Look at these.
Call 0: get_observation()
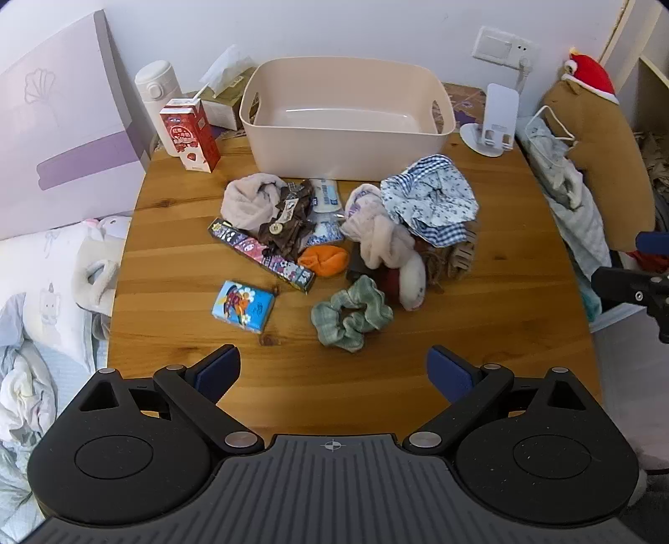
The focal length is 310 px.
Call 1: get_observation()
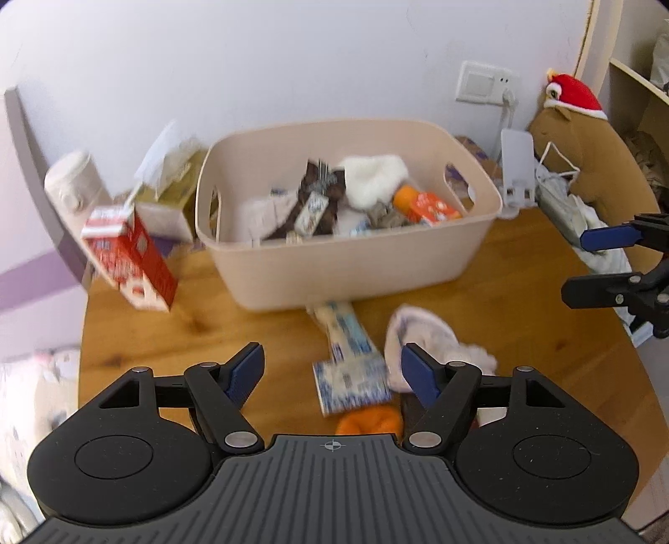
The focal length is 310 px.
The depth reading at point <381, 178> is 396 mm.
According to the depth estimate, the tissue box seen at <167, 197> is 347 mm from the camera.
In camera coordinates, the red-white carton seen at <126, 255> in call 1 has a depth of 243 mm.
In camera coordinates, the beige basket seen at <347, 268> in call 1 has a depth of 279 mm.
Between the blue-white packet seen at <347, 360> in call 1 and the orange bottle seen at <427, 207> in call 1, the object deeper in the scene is the orange bottle.
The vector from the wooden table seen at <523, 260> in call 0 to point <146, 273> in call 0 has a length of 554 mm.
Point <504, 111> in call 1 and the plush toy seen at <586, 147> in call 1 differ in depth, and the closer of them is the plush toy seen at <586, 147> in call 1.
